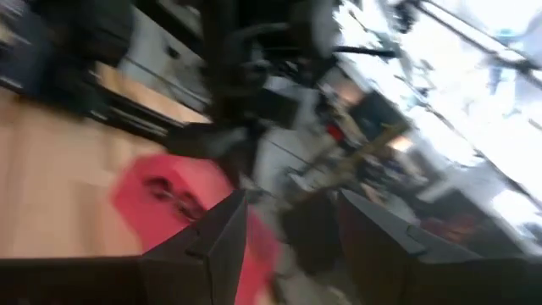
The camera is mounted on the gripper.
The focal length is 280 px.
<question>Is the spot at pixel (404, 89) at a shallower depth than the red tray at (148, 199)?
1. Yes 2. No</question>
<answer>2</answer>
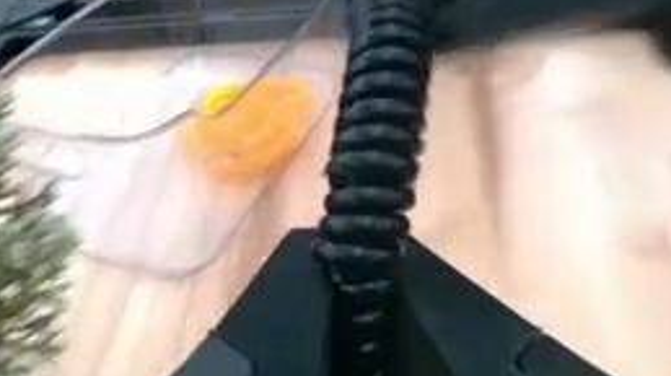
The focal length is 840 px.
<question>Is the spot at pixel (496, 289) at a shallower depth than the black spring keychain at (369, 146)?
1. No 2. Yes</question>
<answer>1</answer>
